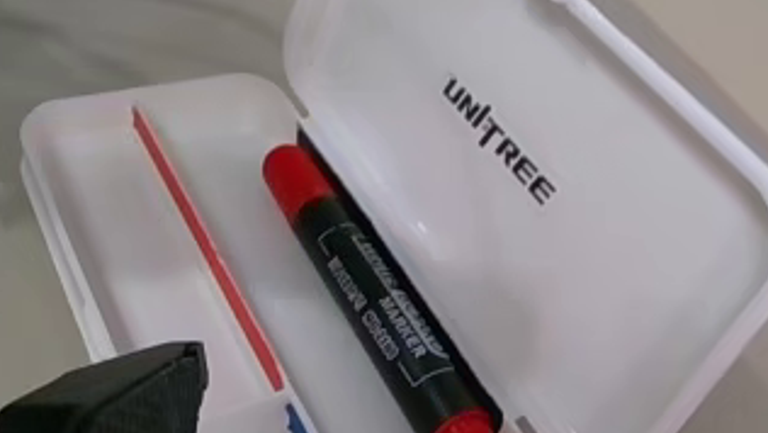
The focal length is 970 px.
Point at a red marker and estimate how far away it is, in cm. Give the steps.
Location: (380, 302)
Edges: (351, 322), (407, 283)
Apparent span = sqrt((407 - 351)**2 + (322 - 283)**2) = 68 px
Real span ~ 1.9 cm
Depth = focal length * real span / apparent span = 970 * 1.9 / 68 = 27.1 cm
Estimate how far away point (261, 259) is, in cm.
31.2
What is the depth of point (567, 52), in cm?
24.6
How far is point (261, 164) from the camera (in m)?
0.341
